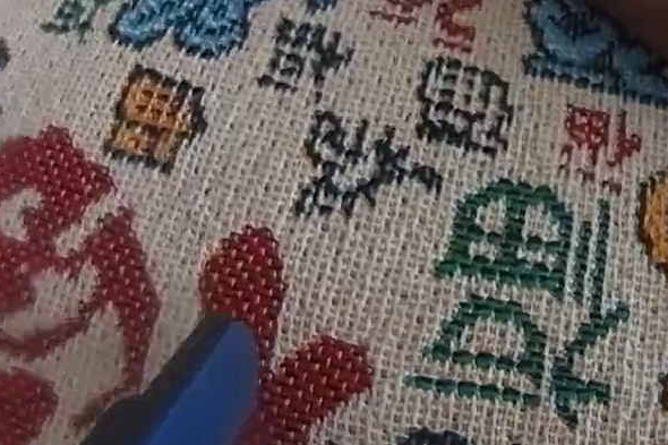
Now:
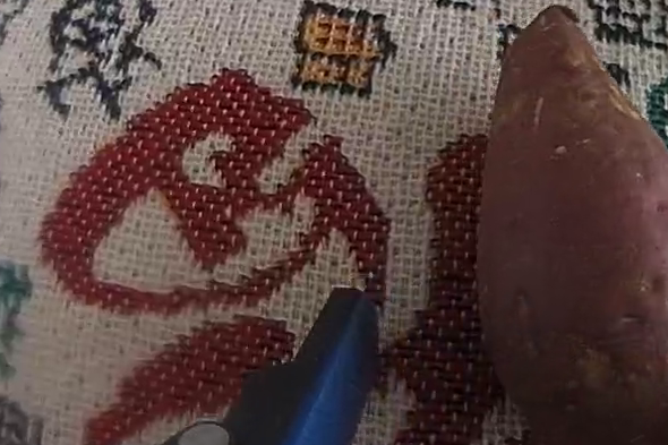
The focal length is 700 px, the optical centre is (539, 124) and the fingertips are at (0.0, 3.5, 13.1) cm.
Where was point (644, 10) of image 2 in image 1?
[480, 108]
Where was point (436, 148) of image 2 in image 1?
[219, 237]
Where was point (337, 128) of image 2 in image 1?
[133, 201]
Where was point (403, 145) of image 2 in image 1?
[189, 229]
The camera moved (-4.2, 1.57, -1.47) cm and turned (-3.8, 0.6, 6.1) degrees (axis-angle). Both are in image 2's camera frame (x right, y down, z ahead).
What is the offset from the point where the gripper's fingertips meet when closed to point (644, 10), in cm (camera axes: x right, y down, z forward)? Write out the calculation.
In image 1: (480, 108)
Lens distortion: small
Without the rotation = (480, 108) rotated by (3.8, -0.6, -6.1) degrees = (469, 68)
Parallax in x = 469 - 644 = -175 px
Pixels from centre = 469 - 539 = -70 px
Depth = (focal length * move right - pixels from centre * move ahead) / parallax = (700 * (-4.2) - (-70) * (-1.47)) / (-175) = (-2940 - 102.9) / (-175) = -3042.9 / (-175) = 17.4 cm
Right of the camera = (x - centre x) * depth / focal length = (644 - 539) * 17.4 / 700 = 2.6 cm
Down from the camera = (y - centre y) * depth / focal length = (10 - 124) * 17.4 / 700 = -2.8 cm
Offset = (right, down, depth) - fingertips = (2.6, -2.8, 17.4) - (0.0, 3.5, 13.1) = (2.6, -6.3, 4.3) cm
Between the fingers? no
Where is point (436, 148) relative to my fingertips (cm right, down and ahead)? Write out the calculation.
In image 1: (219, 237)
Lens distortion: too large to triangulate
Depth ~ 14.5 cm
Right of the camera = (x - centre x) * depth / focal length = (436 - 539) * 14.5 / 700 = -2.1 cm
Down from the camera = (y - centre y) * depth / focal length = (148 - 124) * 14.5 / 700 = 0.5 cm
Offset = (right, down, depth) - fingertips = (-2.1, 0.5, 14.5) - (0.0, 3.5, 13.1) = (-2.1, -3.0, 1.4) cm
Between the fingers? no
